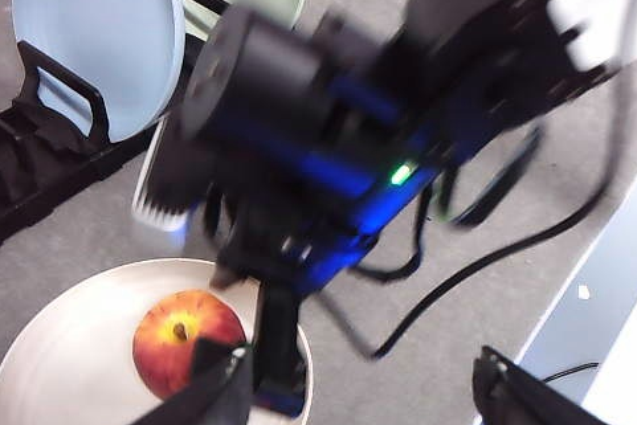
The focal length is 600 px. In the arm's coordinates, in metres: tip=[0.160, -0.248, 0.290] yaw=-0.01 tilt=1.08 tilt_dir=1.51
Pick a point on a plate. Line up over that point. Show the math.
Plate: at (52, 392)
Going straight down, the gripper lands: below the image
Error right in the image ≈ -0.185 m
Error up in the image ≈ 0.126 m
Image right, in the arm's axes = (cos(yaw), sin(yaw)) = (cos(-0.01), sin(-0.01)) = (1.000, -0.010)
Image up, in the arm's axes = (-sin(yaw), cos(yaw)) = (0.010, 1.000)
Move = error right × image right + error up × image up = -0.185 × (1.000, -0.010) + 0.126 × (0.010, 1.000) = (-0.184, 0.128) m
Target = tip + move = (0.160, -0.248) + (-0.184, 0.128) = (-0.024, -0.120) m
Distance to move = √((-0.184)² + 0.128²) = 0.224 m
Lined up to begin with (within 0.02 m)? 0.224 ≥ 0.02, so no
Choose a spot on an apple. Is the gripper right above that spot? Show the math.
Apple: at (180, 343)
Going straight down, the gripper lands: below the image
Error right in the image ≈ -0.094 m
Error up in the image ≈ 0.133 m
Image right, in the arm's axes = (cos(yaw), sin(yaw)) = (cos(-0.01), sin(-0.01)) = (1.000, -0.010)
Image up, in the arm's axes = (-sin(yaw), cos(yaw)) = (0.010, 1.000)
Move = error right × image right + error up × image up = -0.094 × (1.000, -0.010) + 0.133 × (0.010, 1.000) = (-0.093, 0.134) m
Target = tip + move = (0.160, -0.248) + (-0.093, 0.134) = (0.067, -0.114) m
Distance to move = √((-0.093)² + 0.134²) = 0.163 m
Lined up (within 0.02 m)? 0.163 ≥ 0.02, so no
